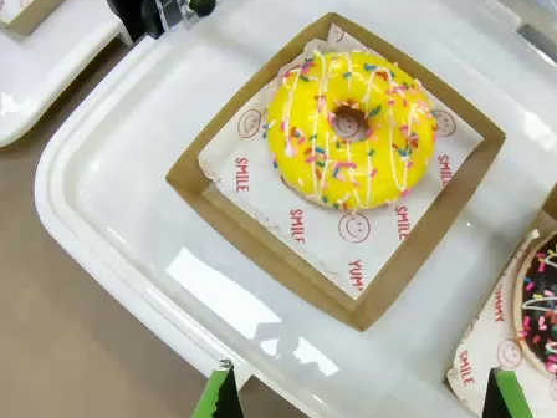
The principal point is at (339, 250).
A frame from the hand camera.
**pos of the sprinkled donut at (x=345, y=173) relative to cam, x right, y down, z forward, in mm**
[2, -39, 224]

